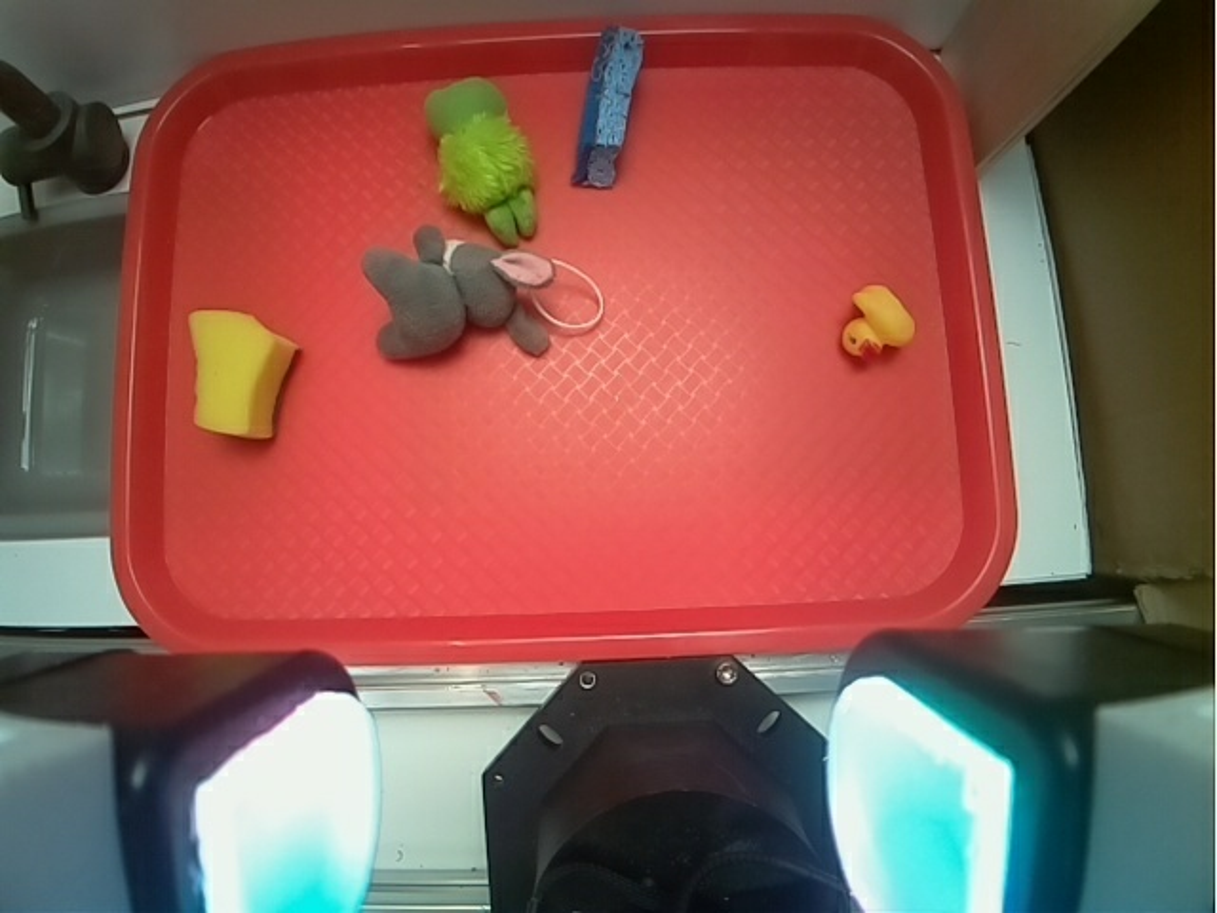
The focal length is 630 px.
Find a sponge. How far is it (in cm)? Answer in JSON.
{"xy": [240, 371], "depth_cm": 28.6}
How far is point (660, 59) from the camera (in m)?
0.321
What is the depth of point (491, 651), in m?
0.289
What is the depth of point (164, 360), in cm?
31.2
